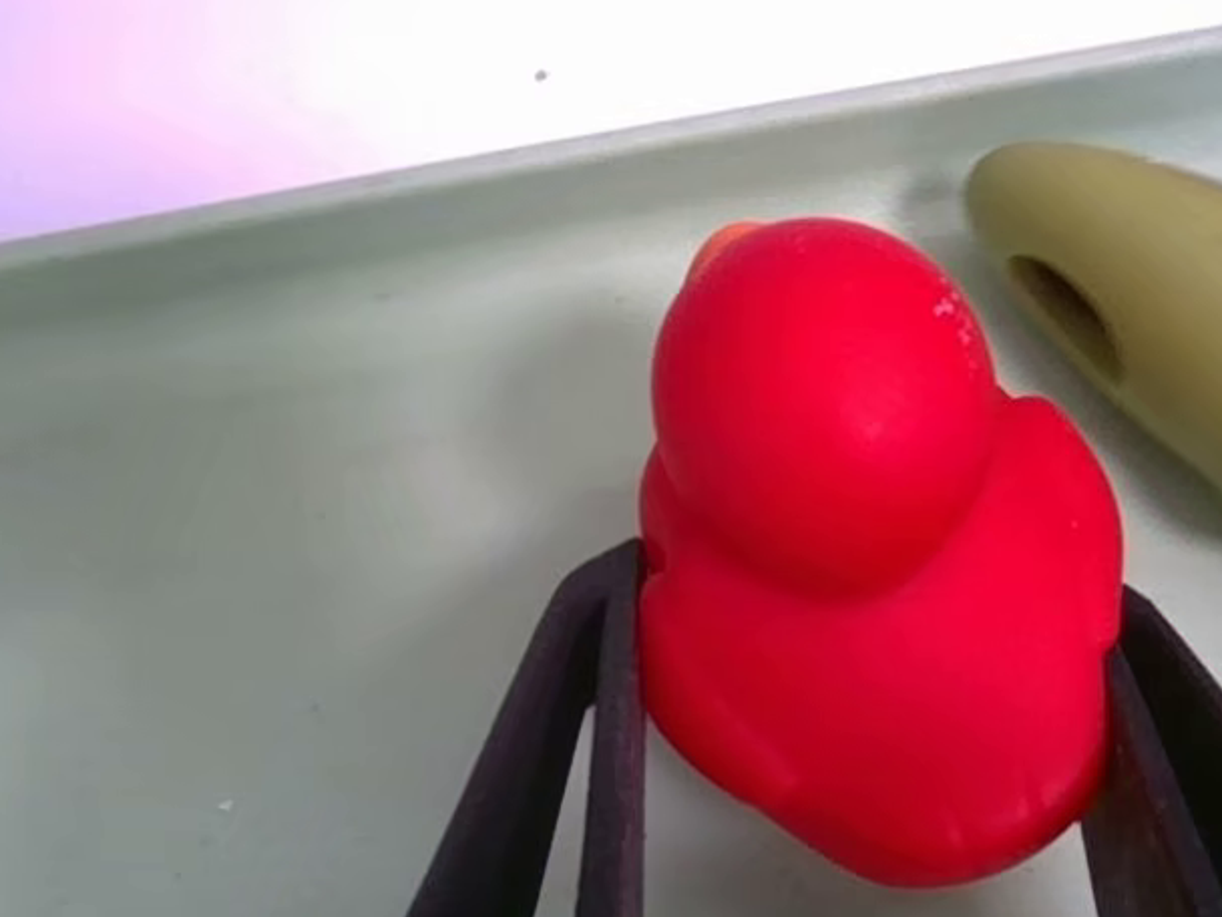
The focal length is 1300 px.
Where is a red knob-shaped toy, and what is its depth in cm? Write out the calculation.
Pixel: (873, 507)
Edges: (875, 879), (886, 236)
Size in pixels = √((886 - 875)² + (879 - 236)²) = 643 px
Physical size ≈ 5.9 cm
Distance = focal length × physical size / size in pixels = 1300 × 5.9 / 643 = 11.9 cm
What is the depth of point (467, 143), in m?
0.160
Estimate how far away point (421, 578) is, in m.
0.144
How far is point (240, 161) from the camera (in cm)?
16.0
